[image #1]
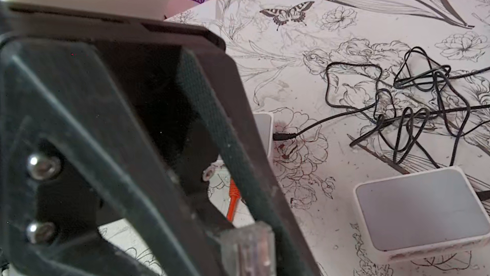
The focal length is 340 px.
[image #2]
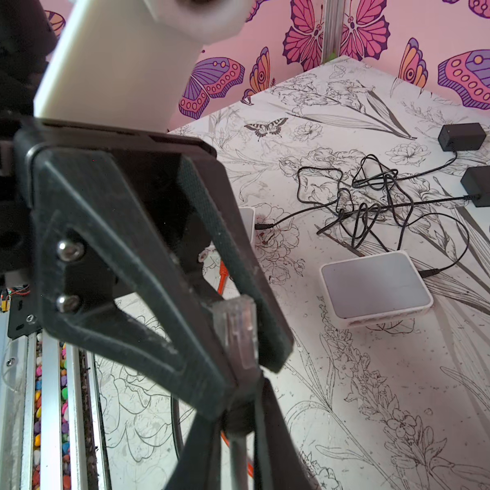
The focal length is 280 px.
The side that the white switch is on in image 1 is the right.
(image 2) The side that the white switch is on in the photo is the right.
